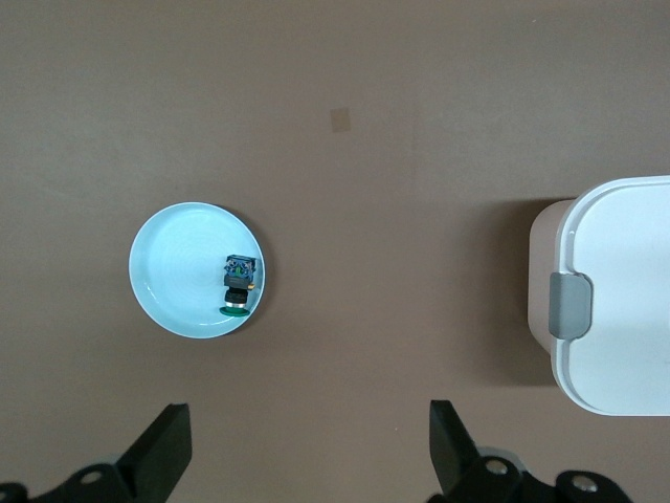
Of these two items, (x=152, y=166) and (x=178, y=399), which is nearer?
(x=152, y=166)

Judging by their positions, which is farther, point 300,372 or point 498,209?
point 300,372

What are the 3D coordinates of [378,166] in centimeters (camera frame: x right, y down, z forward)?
(5.2, -11.6, 52.4)

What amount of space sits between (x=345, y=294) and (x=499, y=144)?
278mm

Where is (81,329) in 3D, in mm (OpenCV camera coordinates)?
(-368, 105, 575)

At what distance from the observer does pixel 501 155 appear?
0.52 metres

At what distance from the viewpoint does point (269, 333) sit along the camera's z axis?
0.56 m

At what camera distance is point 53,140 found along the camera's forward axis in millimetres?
541

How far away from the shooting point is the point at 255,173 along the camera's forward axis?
0.53 meters

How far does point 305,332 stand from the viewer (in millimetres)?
559

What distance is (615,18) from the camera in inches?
19.15

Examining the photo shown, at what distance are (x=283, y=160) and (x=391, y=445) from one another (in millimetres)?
423

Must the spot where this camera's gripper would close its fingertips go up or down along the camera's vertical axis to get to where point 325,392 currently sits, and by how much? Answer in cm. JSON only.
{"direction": "down", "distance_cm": 12.9}

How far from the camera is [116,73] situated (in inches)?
20.64

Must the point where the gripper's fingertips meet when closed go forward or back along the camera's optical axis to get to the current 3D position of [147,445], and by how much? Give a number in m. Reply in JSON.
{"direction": "back", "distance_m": 0.046}

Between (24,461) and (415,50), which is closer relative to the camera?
(415,50)

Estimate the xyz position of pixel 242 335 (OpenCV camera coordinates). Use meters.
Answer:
(-0.134, 0.111, 0.564)

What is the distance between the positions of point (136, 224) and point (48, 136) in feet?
0.54

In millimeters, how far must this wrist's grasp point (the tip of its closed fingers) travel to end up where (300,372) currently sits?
417

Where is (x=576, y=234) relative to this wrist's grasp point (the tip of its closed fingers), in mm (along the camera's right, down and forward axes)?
(233, -83, 213)

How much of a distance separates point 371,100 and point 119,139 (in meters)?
0.34

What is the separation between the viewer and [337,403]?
57.1 centimetres

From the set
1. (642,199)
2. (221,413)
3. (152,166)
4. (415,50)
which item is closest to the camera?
(642,199)

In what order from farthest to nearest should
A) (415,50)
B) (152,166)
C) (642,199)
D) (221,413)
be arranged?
(221,413)
(152,166)
(415,50)
(642,199)

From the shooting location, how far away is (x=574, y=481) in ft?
0.32

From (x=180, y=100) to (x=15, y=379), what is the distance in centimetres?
47.4

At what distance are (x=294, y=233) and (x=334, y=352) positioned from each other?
0.17 m
